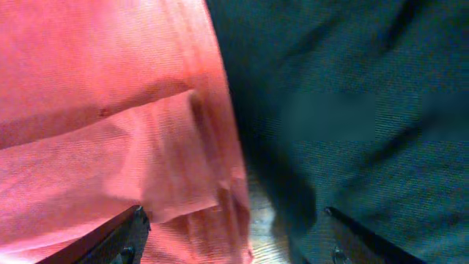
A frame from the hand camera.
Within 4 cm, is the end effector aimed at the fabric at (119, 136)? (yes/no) no
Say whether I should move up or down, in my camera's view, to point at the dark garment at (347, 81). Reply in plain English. In the gripper's camera frame, the direction toward the dark garment at (347, 81) is up.
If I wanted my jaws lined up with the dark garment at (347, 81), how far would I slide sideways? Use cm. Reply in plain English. Laterally, the dark garment at (347, 81) lies away from the gripper tips by 4.7 cm to the right.
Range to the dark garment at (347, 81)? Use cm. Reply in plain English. Along the camera's viewing axis, the dark garment at (347, 81) is 9.7 cm out.
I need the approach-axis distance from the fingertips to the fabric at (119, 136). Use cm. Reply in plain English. Projected onto the approach axis, the distance from the fingertips to the fabric at (119, 136) comes to 2.0 cm.
